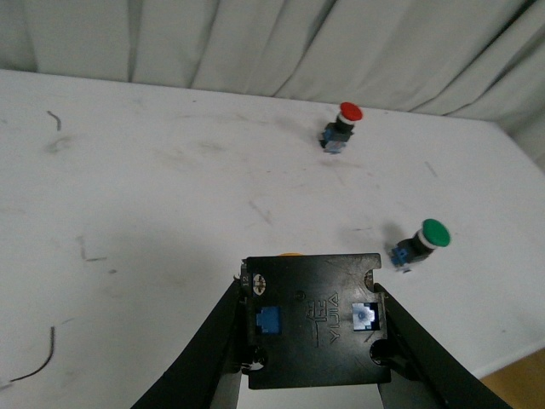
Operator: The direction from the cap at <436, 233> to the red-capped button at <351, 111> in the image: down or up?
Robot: up
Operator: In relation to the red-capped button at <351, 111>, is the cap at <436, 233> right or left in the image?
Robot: right
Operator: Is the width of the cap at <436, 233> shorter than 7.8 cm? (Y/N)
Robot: Y
